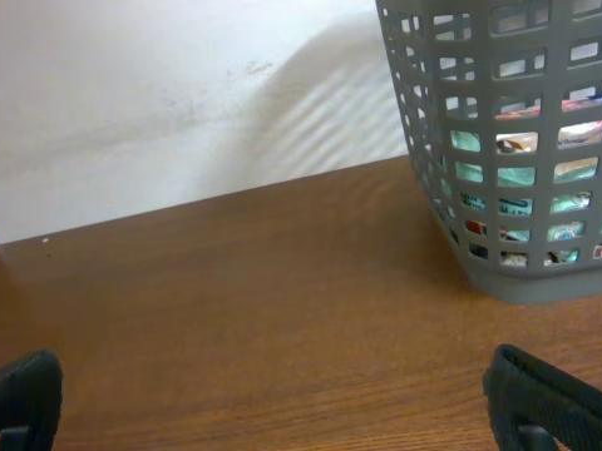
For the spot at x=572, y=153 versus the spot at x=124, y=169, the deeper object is the spot at x=124, y=169.
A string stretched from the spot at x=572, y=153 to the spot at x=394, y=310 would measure 178 mm.
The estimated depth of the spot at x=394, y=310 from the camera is 352 mm.
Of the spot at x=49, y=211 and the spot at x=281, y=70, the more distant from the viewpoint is the spot at x=49, y=211.
